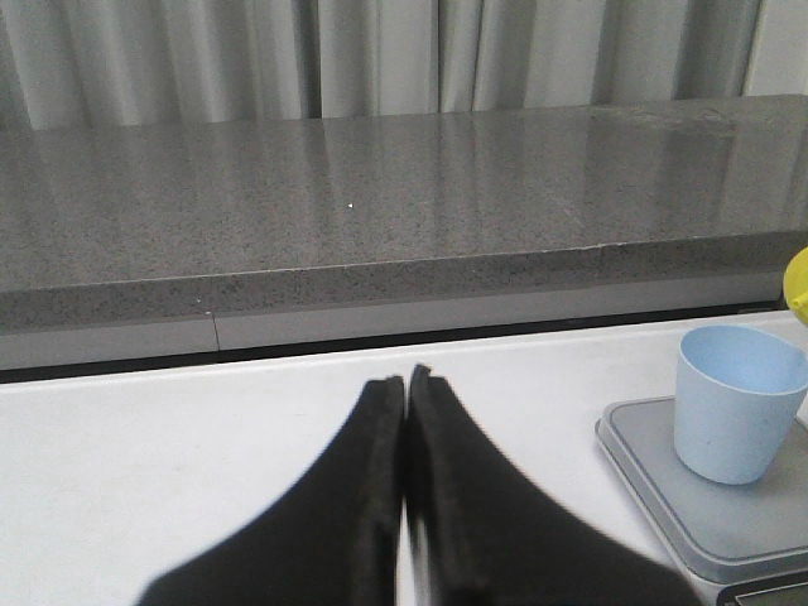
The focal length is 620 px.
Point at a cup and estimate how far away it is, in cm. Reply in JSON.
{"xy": [739, 400], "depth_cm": 35.3}
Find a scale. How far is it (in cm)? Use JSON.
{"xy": [736, 539], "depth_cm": 36.3}
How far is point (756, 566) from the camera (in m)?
0.350
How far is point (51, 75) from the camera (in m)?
0.994
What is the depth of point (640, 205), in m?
0.688
